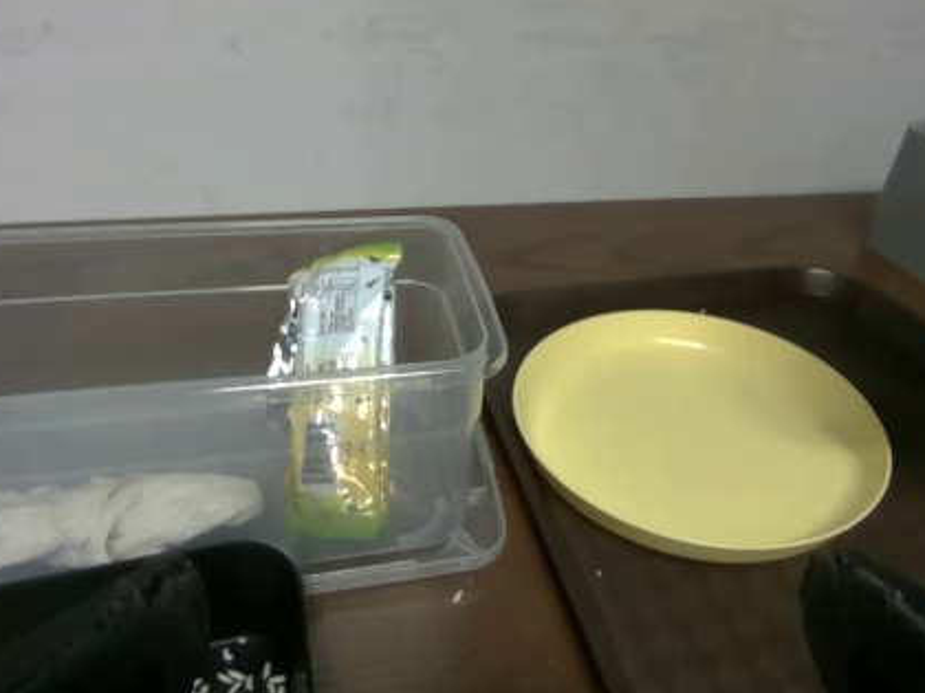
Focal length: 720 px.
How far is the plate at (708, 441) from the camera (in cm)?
34.0
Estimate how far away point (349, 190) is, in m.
0.591
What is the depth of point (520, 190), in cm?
62.2
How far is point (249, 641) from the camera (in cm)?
25.8
